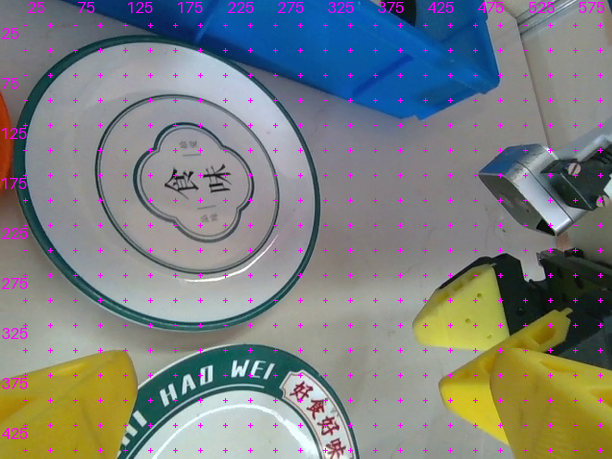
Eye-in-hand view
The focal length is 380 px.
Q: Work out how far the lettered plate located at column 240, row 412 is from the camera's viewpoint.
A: 22.1 cm
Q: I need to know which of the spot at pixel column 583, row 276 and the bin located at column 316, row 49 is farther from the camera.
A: the bin located at column 316, row 49
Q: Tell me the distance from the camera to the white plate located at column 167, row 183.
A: 22.4 cm
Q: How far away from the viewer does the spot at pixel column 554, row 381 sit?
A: 7.2 cm
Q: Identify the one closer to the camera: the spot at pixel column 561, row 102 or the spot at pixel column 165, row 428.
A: the spot at pixel column 165, row 428
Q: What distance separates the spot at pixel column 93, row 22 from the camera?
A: 22.4 cm
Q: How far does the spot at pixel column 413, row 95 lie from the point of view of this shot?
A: 34.5 cm
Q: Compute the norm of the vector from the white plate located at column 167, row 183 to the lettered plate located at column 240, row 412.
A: 14.3 cm
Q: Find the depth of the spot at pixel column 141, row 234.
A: 20.8 cm
